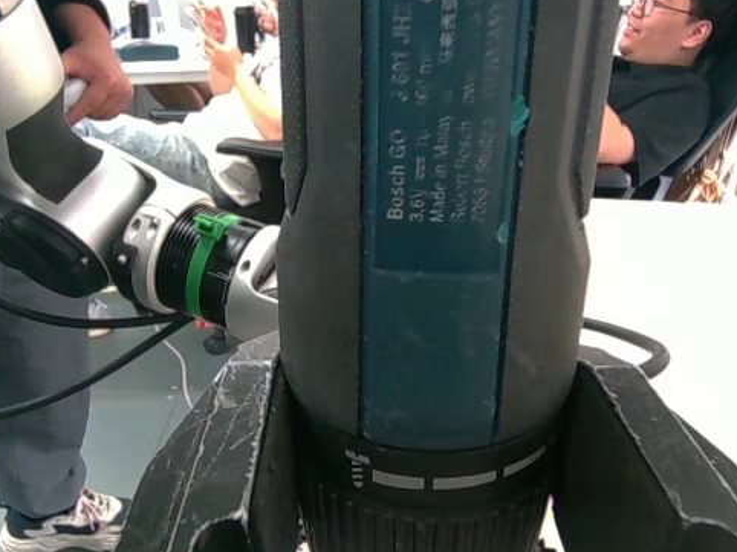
[request] Order the spot at (2, 181) and the spot at (684, 269) by distance to the camera: which is closest?
[reply] spot at (2, 181)
[request] I need to know which is nearer the camera, the spot at (202, 251) or the spot at (698, 477).
[reply] spot at (698, 477)
[request] What is the distance between the camera and the spot at (245, 431)? (in mm)
[reply] 66
[request] distance from camera to the spot at (389, 213)? (in mm)
[reply] 61
[request] please estimate depth for the spot at (338, 110)
(in mm)
[reply] 61
[request] Distance of the spot at (338, 110) relative to the spot at (698, 477)? (in mm)
[reply] 52
